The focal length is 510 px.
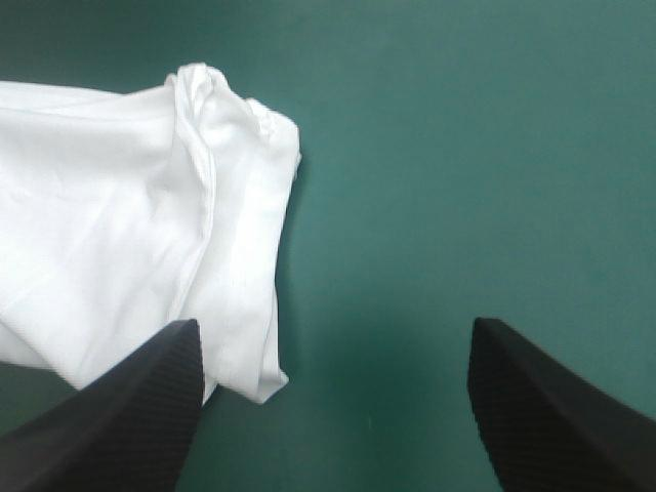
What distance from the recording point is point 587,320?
0.268 metres

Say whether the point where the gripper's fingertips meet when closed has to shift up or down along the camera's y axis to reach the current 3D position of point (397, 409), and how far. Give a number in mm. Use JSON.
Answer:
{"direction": "down", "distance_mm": 66}

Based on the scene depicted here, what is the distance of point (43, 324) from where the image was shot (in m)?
0.290

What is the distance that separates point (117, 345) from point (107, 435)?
223 mm

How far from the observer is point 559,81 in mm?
301

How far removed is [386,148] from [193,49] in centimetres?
14.1

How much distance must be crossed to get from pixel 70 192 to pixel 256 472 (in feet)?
0.634

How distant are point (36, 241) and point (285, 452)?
19.0 centimetres

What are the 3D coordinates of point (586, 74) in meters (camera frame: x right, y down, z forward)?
(0.153, -0.087, 0.300)

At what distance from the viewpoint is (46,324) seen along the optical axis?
0.949 feet

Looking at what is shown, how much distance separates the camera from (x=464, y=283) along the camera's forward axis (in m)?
0.278

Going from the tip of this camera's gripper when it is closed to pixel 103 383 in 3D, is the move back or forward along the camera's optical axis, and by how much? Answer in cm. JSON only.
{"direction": "back", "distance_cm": 3.3}

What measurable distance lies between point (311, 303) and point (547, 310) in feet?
0.415

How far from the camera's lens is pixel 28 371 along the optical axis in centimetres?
28.8

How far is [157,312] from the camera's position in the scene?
280mm

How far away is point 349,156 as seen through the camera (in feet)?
0.987

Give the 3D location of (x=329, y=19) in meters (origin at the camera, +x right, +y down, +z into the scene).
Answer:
(0.002, -0.128, 0.323)

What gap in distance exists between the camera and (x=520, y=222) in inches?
11.14

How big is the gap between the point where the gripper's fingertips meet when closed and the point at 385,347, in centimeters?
15.8

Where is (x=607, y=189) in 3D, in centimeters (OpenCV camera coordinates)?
(15.5, -1.8, 28.3)

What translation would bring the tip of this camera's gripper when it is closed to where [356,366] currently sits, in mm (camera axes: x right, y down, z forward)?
(14, 45, 150)

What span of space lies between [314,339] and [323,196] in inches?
3.23
